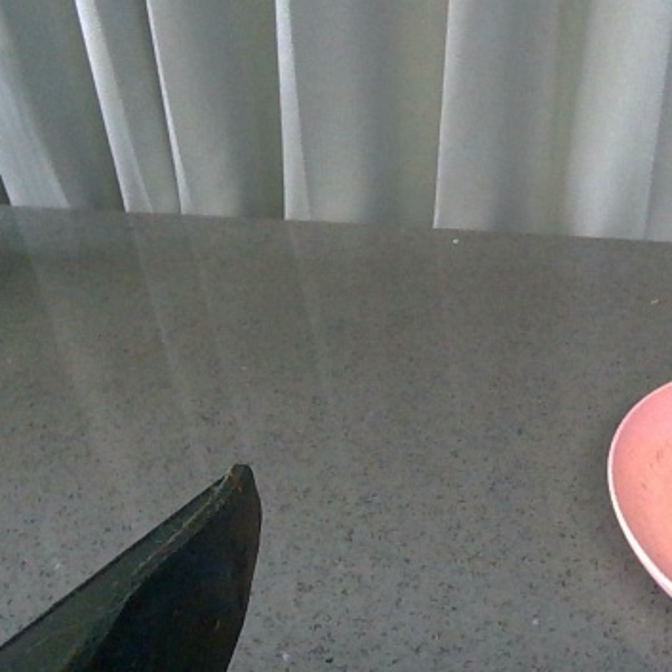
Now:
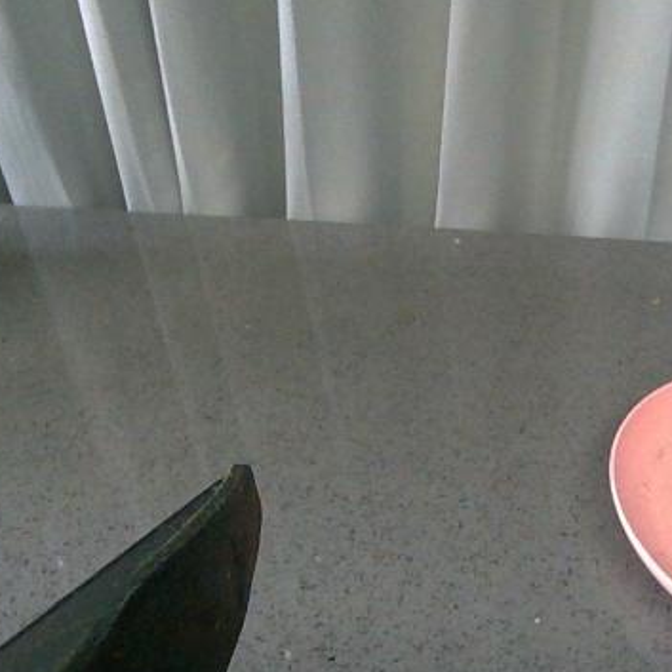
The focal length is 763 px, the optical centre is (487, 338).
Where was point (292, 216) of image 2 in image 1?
[290, 216]
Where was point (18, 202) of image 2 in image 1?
[15, 203]
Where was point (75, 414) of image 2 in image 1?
[72, 415]
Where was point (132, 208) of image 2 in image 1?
[130, 209]
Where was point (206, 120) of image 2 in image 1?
[204, 121]
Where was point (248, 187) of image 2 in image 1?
[246, 188]
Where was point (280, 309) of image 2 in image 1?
[278, 310]
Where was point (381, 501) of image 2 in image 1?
[379, 502]
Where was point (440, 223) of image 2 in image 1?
[438, 223]
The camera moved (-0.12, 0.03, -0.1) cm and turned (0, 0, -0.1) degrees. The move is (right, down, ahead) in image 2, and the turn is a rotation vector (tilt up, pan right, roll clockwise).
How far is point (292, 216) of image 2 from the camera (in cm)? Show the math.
In image 1: (290, 216)
Lens distortion: small
With the camera's turn undone = (290, 216) rotated by (0, 0, 0.1) degrees = (290, 216)
Disparity in x = 290 - 292 = -2 px, too small to triangulate
Estimated depth ≈ 76.9 cm
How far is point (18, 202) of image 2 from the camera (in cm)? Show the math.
In image 1: (15, 203)
Lens distortion: too large to triangulate
Estimated depth ≈ 81.0 cm
